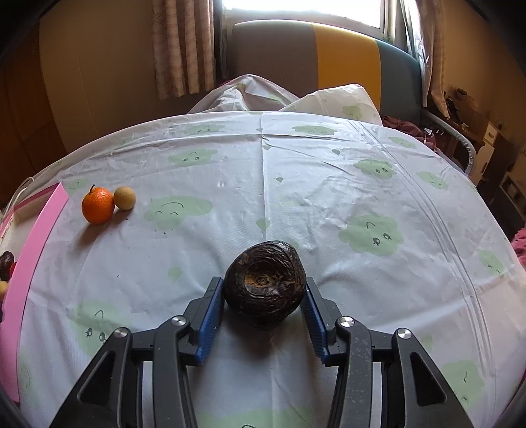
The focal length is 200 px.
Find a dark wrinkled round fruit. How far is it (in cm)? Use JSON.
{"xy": [263, 285], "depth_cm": 9.9}
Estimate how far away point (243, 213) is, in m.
0.17
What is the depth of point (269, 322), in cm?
9.3
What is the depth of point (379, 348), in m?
0.06
